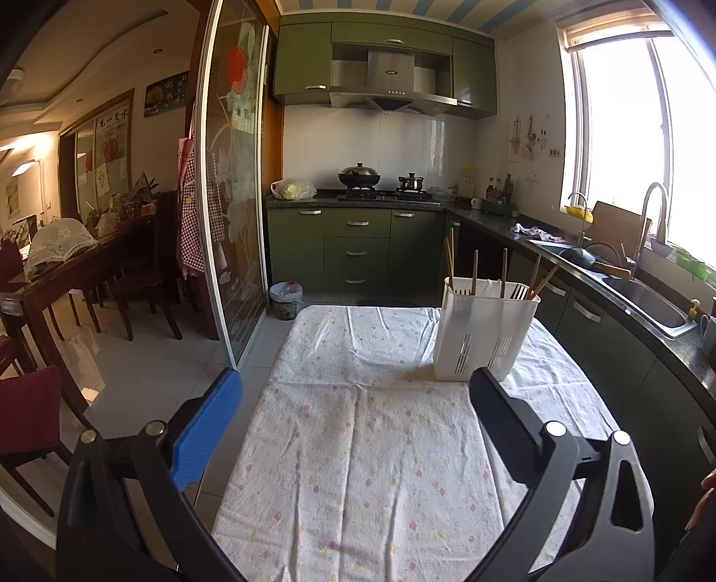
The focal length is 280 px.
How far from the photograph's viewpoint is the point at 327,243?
194.2 cm

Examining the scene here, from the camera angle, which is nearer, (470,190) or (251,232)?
(251,232)

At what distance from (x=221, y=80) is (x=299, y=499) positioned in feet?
4.790

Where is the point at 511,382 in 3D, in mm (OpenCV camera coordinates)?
(269, 151, 400)

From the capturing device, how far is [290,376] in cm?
41.8

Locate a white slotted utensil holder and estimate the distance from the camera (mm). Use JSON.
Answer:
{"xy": [485, 333], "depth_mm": 362}

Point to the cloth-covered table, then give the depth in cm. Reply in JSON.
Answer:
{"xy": [358, 448], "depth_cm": 30.4}

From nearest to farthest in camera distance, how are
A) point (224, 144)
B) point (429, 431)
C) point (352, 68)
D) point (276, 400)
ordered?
point (429, 431)
point (276, 400)
point (224, 144)
point (352, 68)

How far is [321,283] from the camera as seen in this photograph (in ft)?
6.844

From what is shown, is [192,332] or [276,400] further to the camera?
[192,332]

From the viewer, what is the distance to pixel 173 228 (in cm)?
132.3

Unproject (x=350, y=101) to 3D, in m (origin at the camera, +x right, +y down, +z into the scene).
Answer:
(-0.035, -1.504, 1.770)

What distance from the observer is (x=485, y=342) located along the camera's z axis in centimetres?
36.9

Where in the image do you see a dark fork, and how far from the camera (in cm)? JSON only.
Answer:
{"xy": [520, 291], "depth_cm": 38.1}

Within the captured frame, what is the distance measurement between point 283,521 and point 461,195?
2571 mm

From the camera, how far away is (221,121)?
3.224 feet

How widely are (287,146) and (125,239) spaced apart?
60.28 inches

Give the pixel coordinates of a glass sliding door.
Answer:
(232, 223)

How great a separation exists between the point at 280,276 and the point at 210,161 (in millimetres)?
1172

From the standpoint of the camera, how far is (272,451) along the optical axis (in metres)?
0.289

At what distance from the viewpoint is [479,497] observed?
0.744 feet
